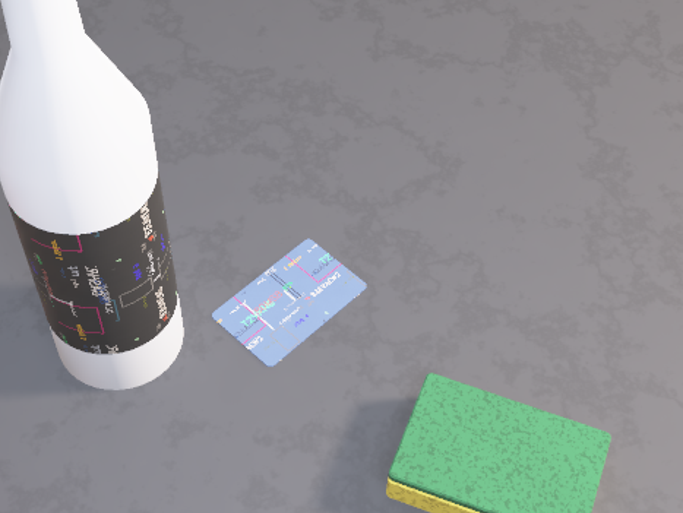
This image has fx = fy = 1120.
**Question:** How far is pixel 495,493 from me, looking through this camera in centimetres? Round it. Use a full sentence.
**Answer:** In this image, the depth of pixel 495,493 is roughly 59 centimetres.

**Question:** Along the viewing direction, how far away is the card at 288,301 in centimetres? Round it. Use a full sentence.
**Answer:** The depth of the card at 288,301 is 70 centimetres.

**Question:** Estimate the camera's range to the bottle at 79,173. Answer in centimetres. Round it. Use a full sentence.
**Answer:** The distance between the camera and the bottle at 79,173 comes out to 51 centimetres.

